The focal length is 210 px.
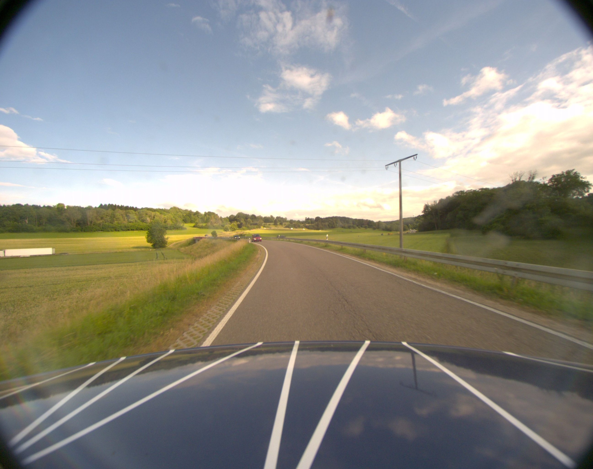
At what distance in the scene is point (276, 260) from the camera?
1368cm

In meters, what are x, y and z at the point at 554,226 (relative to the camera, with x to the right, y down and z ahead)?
(88.07, -3.60, 71.48)

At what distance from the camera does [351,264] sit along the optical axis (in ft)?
34.1

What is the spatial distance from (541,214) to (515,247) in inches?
1377

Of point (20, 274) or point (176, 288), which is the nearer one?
point (176, 288)

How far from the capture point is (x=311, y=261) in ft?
40.1

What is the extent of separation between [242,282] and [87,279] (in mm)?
33435

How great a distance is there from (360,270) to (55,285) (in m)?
34.2

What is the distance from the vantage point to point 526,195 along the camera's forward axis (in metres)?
78.2

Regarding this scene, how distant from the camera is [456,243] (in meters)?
78.3

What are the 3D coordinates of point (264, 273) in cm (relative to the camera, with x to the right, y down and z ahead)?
(-147, 161, 928)

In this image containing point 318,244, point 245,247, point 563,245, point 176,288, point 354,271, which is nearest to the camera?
point 176,288

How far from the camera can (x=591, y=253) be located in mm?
40658

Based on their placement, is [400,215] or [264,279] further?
[400,215]

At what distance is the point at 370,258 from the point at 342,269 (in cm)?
292

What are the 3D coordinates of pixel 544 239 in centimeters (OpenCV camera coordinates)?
(8614, 86, 7273)

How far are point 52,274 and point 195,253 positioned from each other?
3694cm

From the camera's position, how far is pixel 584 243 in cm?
5739

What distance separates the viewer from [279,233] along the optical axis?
1869 inches

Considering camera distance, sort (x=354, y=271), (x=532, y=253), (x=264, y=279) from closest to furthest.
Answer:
(x=264, y=279) → (x=354, y=271) → (x=532, y=253)

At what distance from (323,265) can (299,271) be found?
166 cm

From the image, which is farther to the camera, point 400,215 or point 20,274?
point 20,274

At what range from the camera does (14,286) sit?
24.7 meters
